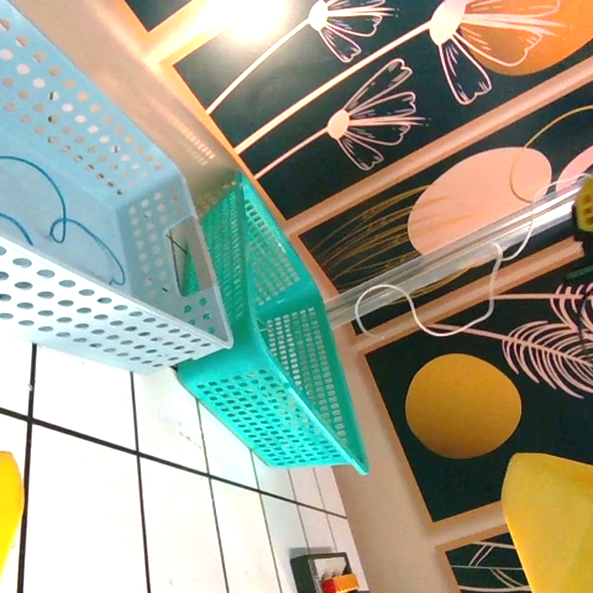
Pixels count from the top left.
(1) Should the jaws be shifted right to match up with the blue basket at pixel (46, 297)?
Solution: No
